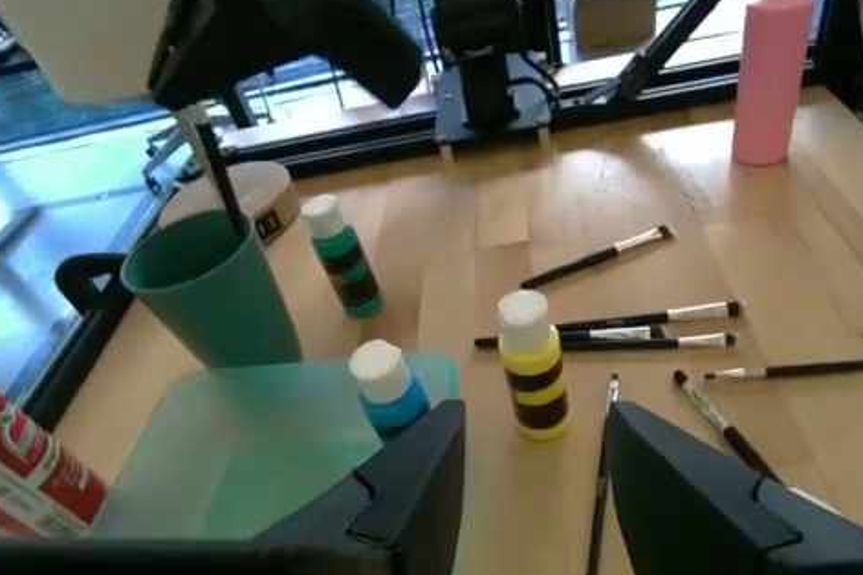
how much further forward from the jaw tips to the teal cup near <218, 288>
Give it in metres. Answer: 0.24 metres along the approach axis.
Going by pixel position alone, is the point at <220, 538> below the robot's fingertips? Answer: Yes.
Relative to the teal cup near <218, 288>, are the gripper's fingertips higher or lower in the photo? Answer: In the photo, the gripper's fingertips appear lower than the teal cup near <218, 288>.
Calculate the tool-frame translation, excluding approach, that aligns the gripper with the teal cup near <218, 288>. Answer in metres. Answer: It's 0.17 metres left and 0.05 metres down in the gripper's frame.
